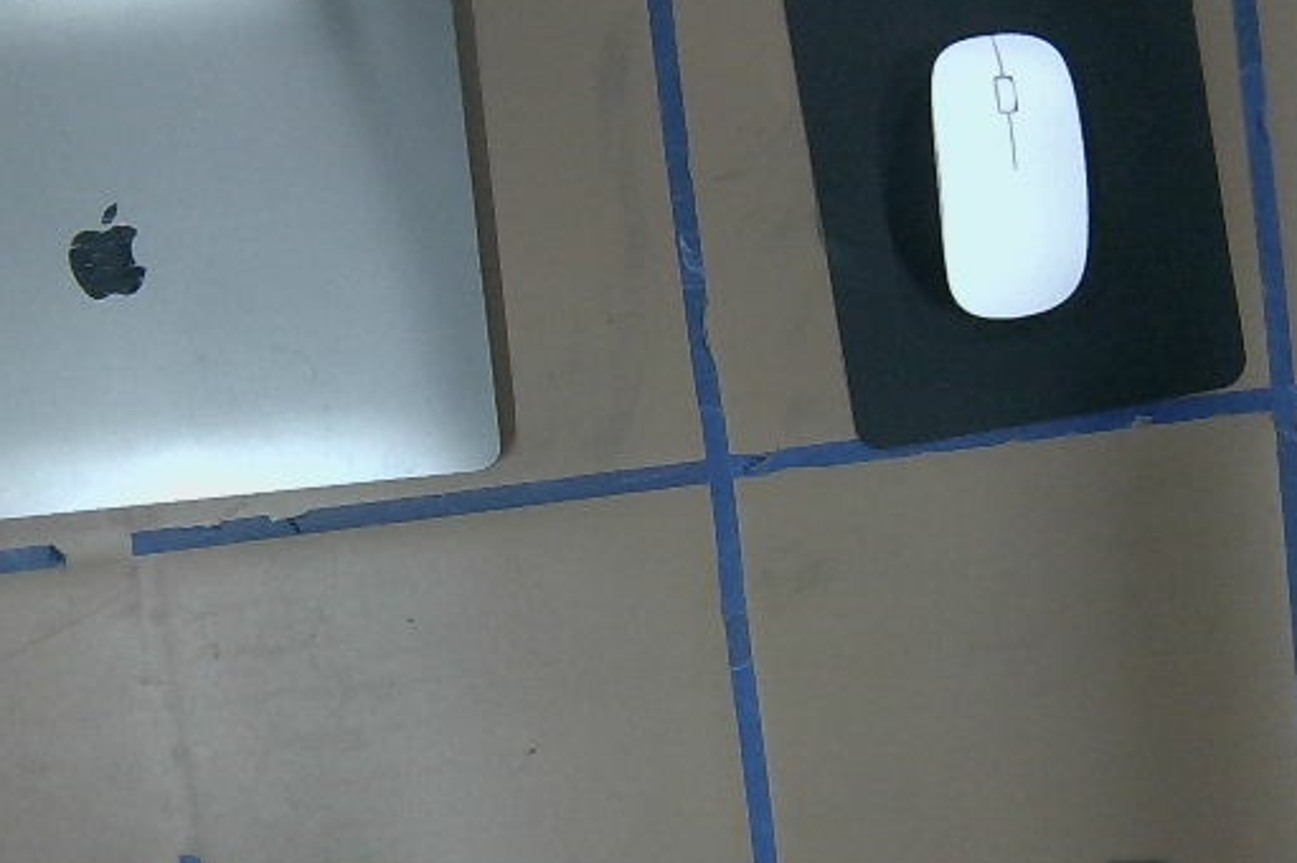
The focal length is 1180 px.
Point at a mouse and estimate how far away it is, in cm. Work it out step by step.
Location: (1008, 140)
Opposite edges: (1000, 33), (1023, 319)
Size in the image = √((1023 − 1000)² + (319 − 33)²) = 287 px
Actual size ≈ 11.3 cm
Distance = focal length × actual size / size in the image = 1180 × 11.3 / 287 = 46.5 cm
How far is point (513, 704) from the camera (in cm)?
50.3
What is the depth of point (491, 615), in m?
0.501
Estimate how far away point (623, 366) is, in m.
0.493
